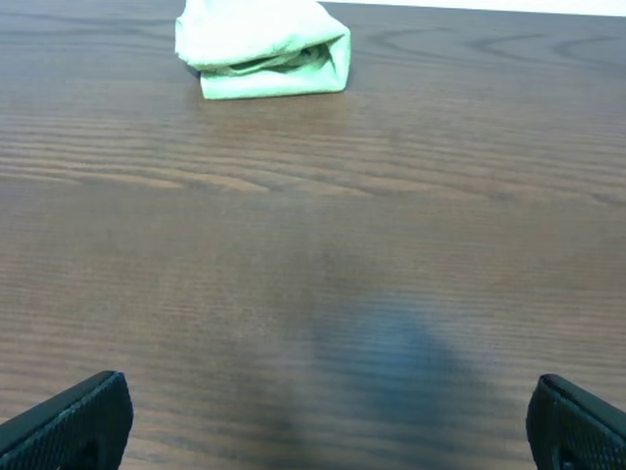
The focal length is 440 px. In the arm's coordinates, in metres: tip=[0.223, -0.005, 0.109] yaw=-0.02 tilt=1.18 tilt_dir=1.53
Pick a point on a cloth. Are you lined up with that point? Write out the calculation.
Cloth: at (266, 47)
Spot straight below the gripper: below the picture
Error right in the picture ~ -0.046 m
Error up in the picture ~ 0.321 m
Picture right, in the arm's axes = (cos(yaw), sin(yaw)) = (cos(-0.02), sin(-0.02)) = (1.000, -0.020)
Picture up, in the arm's axes = (-sin(yaw), cos(yaw)) = (0.020, 1.000)
Move = error right * picture right + error up * picture up = -0.046 * (1.000, -0.020) + 0.321 * (0.020, 1.000) = (-0.040, 0.322) m
Goal = tip + move = (0.223, -0.005) + (-0.040, 0.322) = (0.183, 0.317) m
Length of the move = sqrt((-0.040)**2 + 0.322**2) = 0.324 m
Lined up (within 0.02 m)? 0.324 >= 0.02, so no
